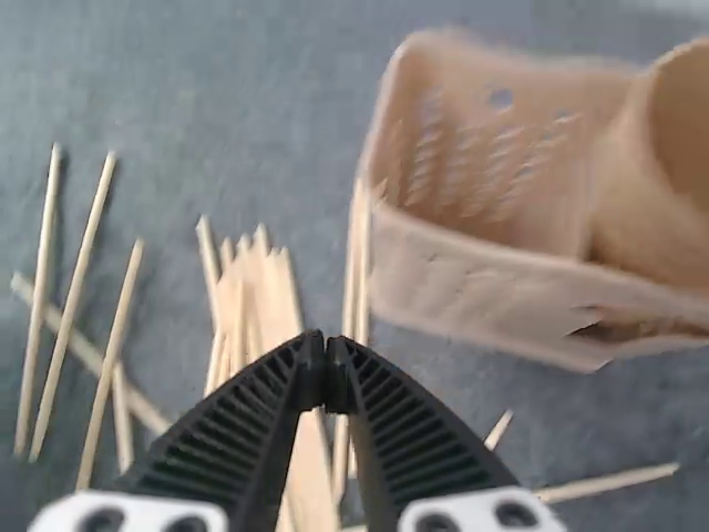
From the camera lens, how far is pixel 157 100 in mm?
356

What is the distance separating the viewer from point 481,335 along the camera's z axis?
29.0 cm

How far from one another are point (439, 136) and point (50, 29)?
0.345 meters

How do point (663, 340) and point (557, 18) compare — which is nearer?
point (663, 340)

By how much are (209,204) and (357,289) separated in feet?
0.370

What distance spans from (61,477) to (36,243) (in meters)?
0.144

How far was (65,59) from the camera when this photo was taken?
0.371 meters

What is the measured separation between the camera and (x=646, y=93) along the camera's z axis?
0.454ft

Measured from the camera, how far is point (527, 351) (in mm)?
289

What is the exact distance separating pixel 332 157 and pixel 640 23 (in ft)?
0.851

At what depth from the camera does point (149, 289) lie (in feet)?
1.006

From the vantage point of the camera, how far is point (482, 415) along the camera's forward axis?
0.919 feet

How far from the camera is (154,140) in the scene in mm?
344

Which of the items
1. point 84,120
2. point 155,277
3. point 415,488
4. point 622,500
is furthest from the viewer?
point 84,120

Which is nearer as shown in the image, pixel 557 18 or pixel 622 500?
pixel 622 500

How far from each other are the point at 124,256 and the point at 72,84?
0.147 meters

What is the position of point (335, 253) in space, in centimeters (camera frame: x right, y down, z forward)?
(-1.9, -0.8, 31.3)

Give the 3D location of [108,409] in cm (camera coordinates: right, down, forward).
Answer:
(-14.5, 8.1, 28.3)

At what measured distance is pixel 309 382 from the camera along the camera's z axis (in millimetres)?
119

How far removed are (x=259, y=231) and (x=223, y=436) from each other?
0.235 meters

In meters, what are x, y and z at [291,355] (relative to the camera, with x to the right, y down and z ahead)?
(-0.018, 0.022, 0.122)

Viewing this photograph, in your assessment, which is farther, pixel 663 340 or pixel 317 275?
pixel 317 275

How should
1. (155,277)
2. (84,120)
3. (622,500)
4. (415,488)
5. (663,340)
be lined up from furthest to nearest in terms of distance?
(84,120) → (155,277) → (622,500) → (663,340) → (415,488)
